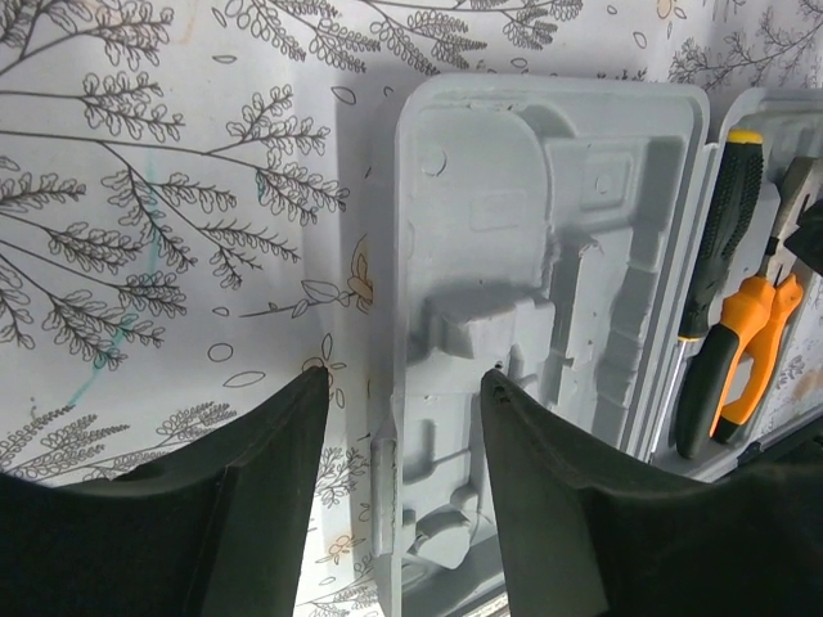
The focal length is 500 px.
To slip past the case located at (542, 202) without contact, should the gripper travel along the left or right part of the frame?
left
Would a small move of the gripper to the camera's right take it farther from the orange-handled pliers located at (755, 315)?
no
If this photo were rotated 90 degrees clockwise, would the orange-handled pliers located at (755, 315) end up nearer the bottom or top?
bottom
